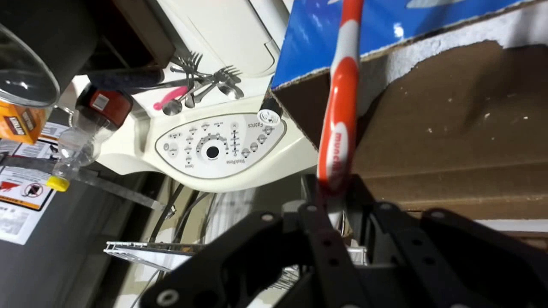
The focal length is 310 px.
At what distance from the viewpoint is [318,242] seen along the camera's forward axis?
9.8cm

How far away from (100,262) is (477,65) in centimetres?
120.4

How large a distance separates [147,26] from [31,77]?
172 mm

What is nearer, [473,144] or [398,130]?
[473,144]

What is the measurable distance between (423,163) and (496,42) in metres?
0.16

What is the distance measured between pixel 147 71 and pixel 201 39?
11.8 cm

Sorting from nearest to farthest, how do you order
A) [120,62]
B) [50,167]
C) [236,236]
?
[236,236]
[120,62]
[50,167]

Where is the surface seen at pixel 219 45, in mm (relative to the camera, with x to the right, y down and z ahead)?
(-94, -183, 519)

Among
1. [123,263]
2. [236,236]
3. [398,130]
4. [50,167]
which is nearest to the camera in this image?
[236,236]

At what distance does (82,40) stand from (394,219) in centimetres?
49.4

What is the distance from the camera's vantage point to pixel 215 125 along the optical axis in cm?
67.4

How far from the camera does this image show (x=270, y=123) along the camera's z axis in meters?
0.55

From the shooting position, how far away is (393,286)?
0.291 ft

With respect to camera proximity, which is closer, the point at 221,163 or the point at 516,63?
the point at 516,63

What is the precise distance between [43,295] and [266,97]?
2.943 feet

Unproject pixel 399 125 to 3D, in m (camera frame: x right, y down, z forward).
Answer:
(0.128, -0.032, 0.328)

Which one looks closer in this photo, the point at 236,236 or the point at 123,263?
the point at 236,236

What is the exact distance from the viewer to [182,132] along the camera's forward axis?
72.4 cm

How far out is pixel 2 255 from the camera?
0.81 meters

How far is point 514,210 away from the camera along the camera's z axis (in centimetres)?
25.4

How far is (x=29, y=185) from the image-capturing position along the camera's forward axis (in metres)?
0.91

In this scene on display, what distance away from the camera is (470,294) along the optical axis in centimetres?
7.5

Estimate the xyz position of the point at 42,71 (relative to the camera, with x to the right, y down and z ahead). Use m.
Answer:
(-0.290, -0.105, 0.388)
